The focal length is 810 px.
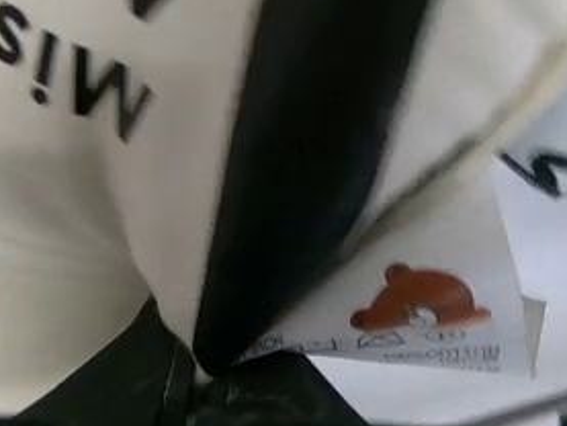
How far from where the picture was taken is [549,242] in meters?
0.474

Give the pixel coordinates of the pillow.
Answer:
(1, 3)

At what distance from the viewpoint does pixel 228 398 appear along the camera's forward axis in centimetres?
8.5

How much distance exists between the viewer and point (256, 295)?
106 millimetres

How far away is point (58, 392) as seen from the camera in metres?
0.086

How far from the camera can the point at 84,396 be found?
8.4 cm

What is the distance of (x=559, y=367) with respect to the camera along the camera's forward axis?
51.7 cm

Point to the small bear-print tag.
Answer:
(420, 306)

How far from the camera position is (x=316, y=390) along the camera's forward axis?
8.9 centimetres
